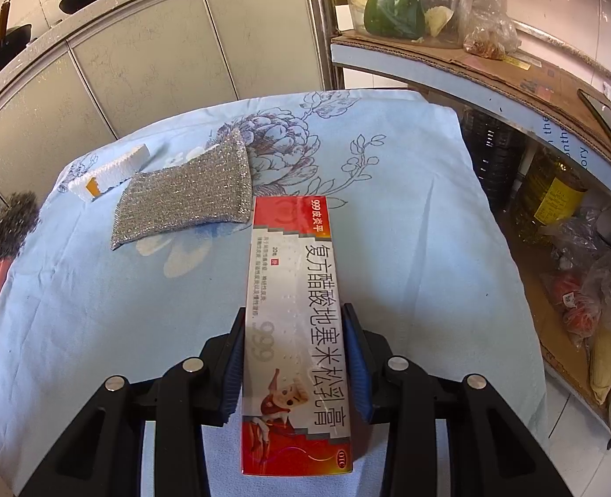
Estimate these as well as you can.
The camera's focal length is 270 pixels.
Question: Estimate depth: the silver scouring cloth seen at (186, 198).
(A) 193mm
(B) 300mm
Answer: (A) 193mm

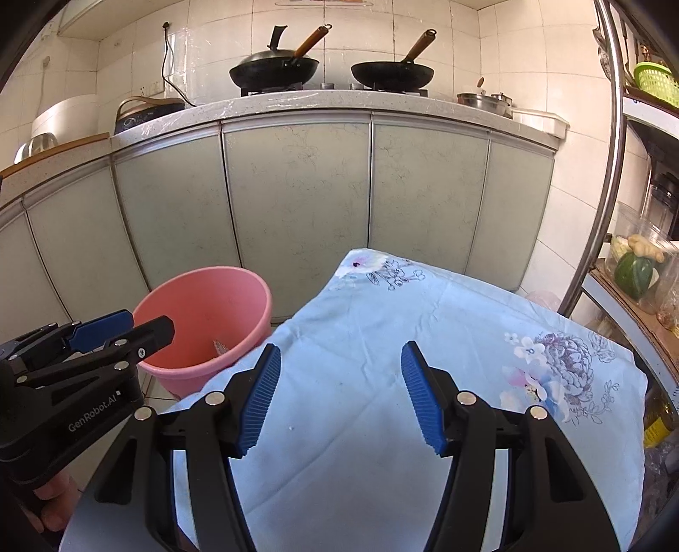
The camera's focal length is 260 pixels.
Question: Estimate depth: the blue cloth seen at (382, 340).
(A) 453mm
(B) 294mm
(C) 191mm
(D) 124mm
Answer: (B) 294mm

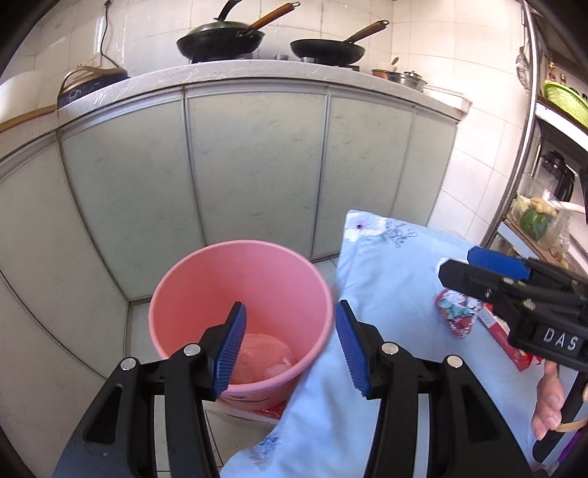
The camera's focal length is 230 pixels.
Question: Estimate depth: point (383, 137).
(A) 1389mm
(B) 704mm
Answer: (B) 704mm

